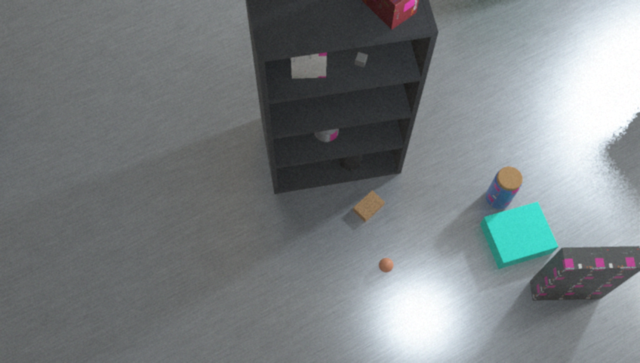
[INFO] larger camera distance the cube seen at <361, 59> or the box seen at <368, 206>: box
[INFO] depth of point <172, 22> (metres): 2.3
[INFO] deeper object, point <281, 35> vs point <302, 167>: point <302, 167>
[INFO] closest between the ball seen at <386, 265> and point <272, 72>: point <272, 72>
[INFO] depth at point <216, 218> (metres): 2.0
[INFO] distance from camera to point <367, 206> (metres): 2.0
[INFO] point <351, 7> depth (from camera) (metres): 1.5
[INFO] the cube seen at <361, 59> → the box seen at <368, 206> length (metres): 0.5
